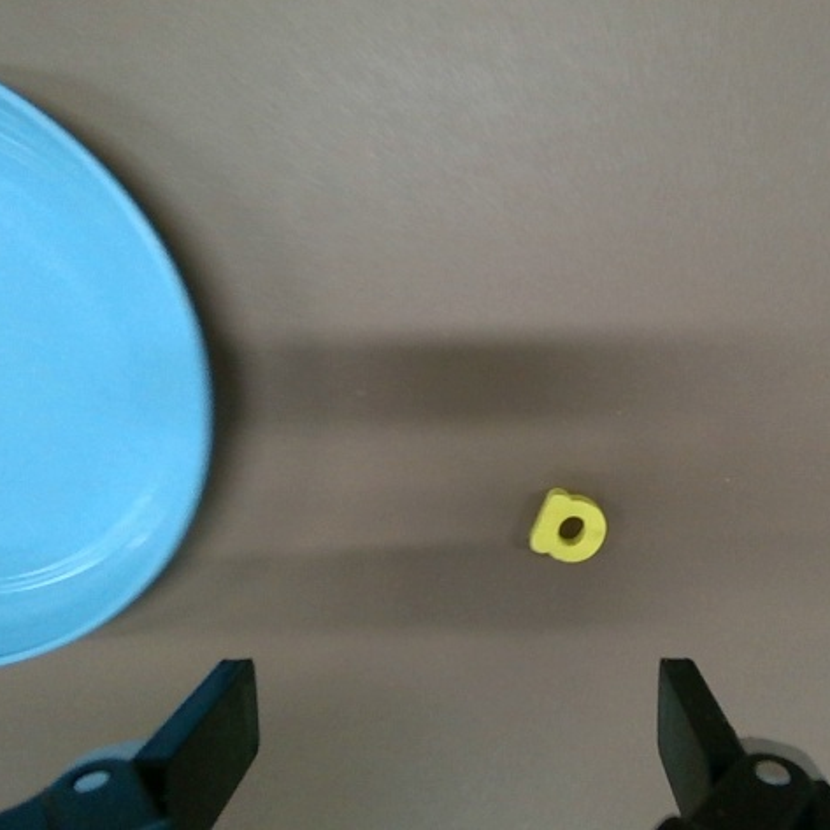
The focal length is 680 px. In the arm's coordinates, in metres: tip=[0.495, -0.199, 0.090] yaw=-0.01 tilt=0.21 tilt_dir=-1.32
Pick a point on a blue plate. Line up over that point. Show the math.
Blue plate: at (72, 395)
Spot straight below the gripper: (460, 512)
Gap right in the picture ≈ -0.129 m
Gap up in the picture ≈ 0.051 m
Picture right, in the arm's axes = (cos(yaw), sin(yaw)) = (cos(-0.01), sin(-0.01)) = (1.000, -0.010)
Picture up, in the arm's axes = (-sin(yaw), cos(yaw)) = (0.010, 1.000)
Move = gap right × picture right + gap up × picture up = -0.129 × (1.000, -0.010) + 0.051 × (0.010, 1.000) = (-0.128, 0.052) m
Target = tip + move = (0.495, -0.199) + (-0.128, 0.052) = (0.367, -0.147) m
Distance to move = √((-0.128)² + 0.052²) = 0.138 m
Already lined up (within 0.02 m)? 0.138 ≥ 0.02, so no
